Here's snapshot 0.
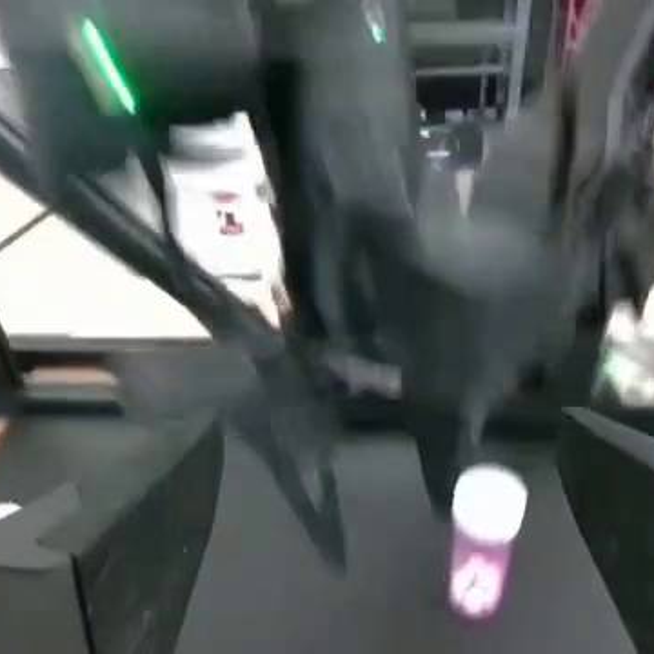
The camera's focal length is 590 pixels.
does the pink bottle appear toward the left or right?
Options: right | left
right
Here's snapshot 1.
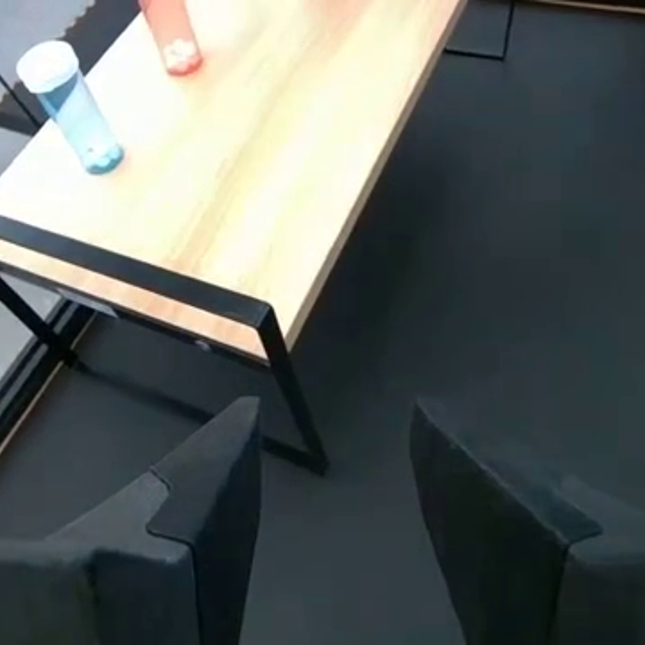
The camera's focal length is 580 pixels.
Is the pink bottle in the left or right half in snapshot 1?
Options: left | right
left
